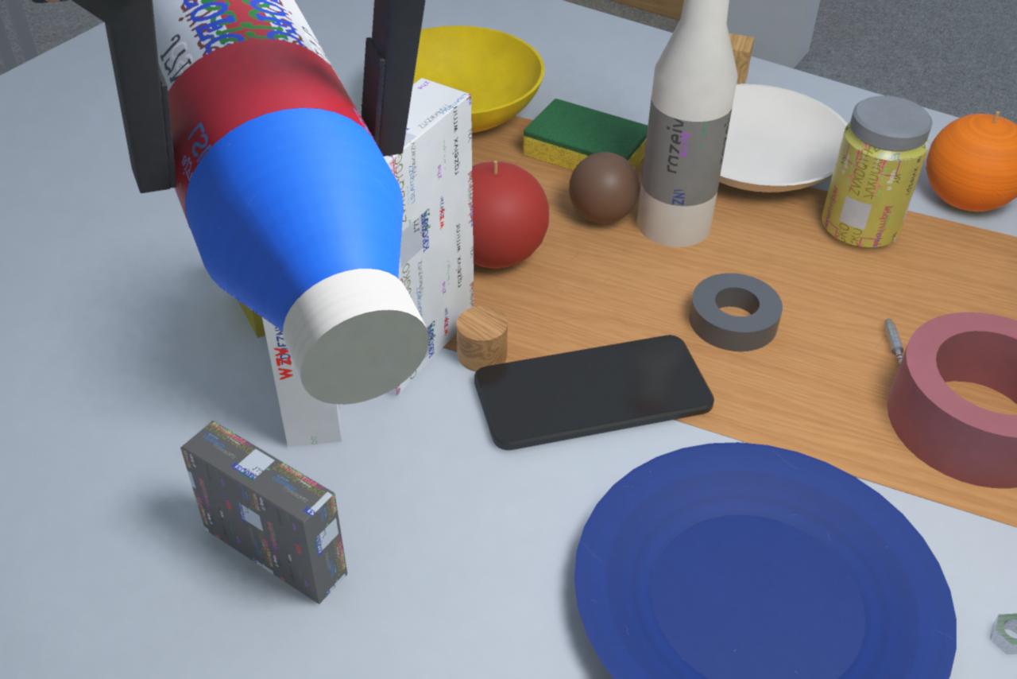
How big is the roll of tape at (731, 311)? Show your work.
Real size ~ 6.3 cm
Edge pixels: (691, 305), (779, 319)
Apparent size = sqrt((779 - 691)**2 + (319 - 305)**2) = 89 px
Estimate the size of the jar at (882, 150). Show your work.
Real size ~ 11.6 cm
Edge pixels: (851, 245), (900, 98)
Apparent size = sqrt((900 - 851)**2 + (245 - 98)**2) = 155 px
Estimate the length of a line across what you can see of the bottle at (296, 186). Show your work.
Real size ~ 4.9 cm
Edge pixels: (189, 228), (381, 153)
Apparent size = sqrt((381 - 189)**2 + (228 - 153)**2) = 206 px
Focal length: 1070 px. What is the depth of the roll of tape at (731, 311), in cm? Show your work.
Depth = focal length * real size / apparent size = 1070 * 6.3 / 89 = 75.7 cm
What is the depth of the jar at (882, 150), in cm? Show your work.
Depth = focal length * real size / apparent size = 1070 * 11.6 / 155 = 80.1 cm
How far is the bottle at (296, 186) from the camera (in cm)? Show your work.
Depth = focal length * real size / apparent size = 1070 * 4.9 / 206 = 25.5 cm
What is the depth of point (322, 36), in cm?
109.5
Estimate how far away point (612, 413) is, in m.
0.71
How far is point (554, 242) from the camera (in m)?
0.85
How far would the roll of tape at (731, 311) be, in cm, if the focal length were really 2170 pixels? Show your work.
Depth = focal length * real size / apparent size = 2170 * 6.3 / 89 = 153.6 cm
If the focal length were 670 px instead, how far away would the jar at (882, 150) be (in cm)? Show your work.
Depth = focal length * real size / apparent size = 670 * 11.6 / 155 = 50.1 cm
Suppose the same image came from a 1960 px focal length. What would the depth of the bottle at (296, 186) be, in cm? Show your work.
Depth = focal length * real size / apparent size = 1960 * 4.9 / 206 = 46.6 cm
